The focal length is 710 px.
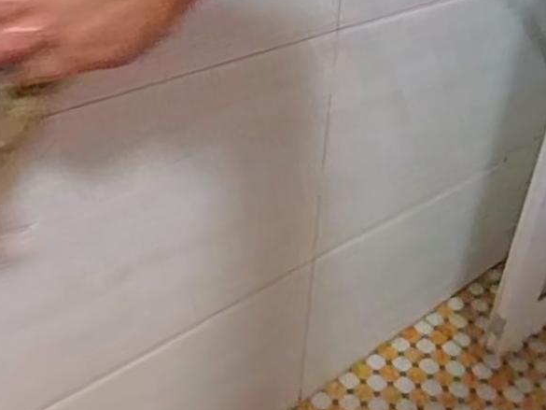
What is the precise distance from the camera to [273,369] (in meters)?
0.956

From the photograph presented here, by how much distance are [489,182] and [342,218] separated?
1.204ft

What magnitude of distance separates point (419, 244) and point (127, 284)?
0.522 m

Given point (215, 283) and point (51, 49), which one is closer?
point (51, 49)

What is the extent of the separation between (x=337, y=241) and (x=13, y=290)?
1.397ft

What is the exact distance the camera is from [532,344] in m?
1.156

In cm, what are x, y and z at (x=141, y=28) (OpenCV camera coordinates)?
(-8.9, -11.9, 48.7)

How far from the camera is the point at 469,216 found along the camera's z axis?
1.139 m

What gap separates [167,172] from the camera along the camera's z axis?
0.664 metres

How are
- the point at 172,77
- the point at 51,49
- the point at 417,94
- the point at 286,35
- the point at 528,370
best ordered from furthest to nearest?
the point at 528,370 → the point at 417,94 → the point at 286,35 → the point at 172,77 → the point at 51,49

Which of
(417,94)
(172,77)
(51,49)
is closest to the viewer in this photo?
(51,49)

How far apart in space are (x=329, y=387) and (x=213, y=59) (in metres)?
0.604

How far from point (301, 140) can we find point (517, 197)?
55.6 cm

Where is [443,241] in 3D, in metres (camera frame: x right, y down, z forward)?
(0.271, 0.058, 1.122)

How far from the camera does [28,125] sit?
51.9 cm

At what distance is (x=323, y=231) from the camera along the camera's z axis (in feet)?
2.867

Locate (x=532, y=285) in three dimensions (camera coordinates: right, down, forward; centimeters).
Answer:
(39.0, 12.1, 105.9)

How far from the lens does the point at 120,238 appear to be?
2.164ft

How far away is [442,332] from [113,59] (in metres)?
0.843

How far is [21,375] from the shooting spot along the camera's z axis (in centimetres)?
65.1

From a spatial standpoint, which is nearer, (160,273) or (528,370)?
(160,273)

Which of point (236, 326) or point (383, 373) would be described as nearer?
point (236, 326)

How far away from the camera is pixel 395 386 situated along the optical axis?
107.4 cm
